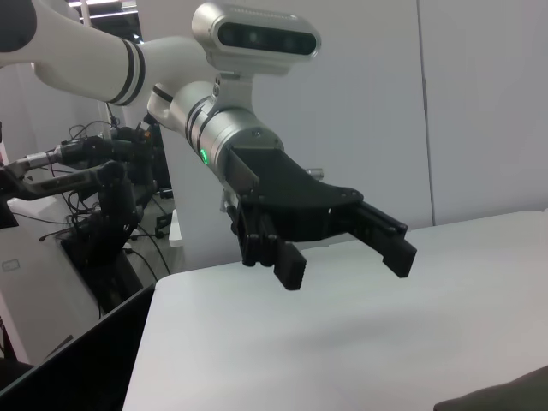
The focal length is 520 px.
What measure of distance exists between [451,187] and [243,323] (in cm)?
44.6

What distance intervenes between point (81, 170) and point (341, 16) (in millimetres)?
1046

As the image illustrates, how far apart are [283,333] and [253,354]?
48mm

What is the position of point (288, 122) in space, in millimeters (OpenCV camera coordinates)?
(15, -131, 791)

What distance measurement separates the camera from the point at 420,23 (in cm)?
77.7

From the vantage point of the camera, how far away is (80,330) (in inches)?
71.17

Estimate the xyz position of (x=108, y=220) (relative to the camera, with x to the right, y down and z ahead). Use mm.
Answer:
(-512, 38, 1565)

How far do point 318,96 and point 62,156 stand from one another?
0.971m

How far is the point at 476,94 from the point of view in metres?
0.811

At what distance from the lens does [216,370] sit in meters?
0.479

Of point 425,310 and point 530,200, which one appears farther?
point 530,200

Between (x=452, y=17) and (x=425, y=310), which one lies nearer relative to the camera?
(x=425, y=310)

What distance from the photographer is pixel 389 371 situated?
43.4 cm

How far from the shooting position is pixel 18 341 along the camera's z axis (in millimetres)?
1741

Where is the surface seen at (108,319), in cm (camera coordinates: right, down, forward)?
(-21.0, 13.8, 64.4)

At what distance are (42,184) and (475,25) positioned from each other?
123.1 cm

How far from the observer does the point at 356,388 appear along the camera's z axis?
41.7 centimetres

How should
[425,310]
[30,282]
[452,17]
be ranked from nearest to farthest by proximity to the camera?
[425,310], [452,17], [30,282]

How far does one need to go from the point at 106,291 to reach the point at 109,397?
126.8cm

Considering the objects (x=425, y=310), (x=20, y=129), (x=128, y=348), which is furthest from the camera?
(x=20, y=129)

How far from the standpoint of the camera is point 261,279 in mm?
697

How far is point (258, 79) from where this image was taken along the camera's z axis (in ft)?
2.535

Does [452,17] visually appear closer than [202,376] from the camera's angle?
No
